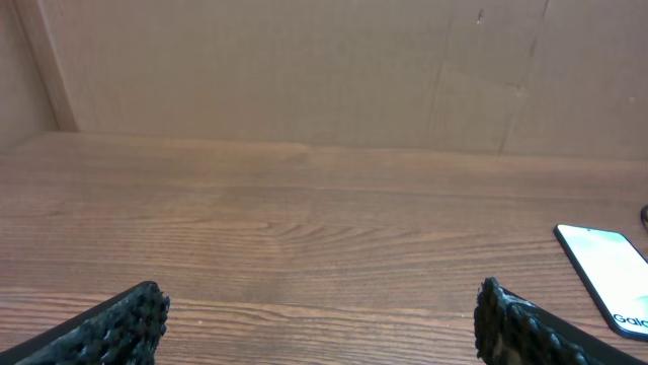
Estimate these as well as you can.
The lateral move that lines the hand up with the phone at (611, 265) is 309mm right.
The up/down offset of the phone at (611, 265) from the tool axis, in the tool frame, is 162mm down.
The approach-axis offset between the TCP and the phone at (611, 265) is 206mm.
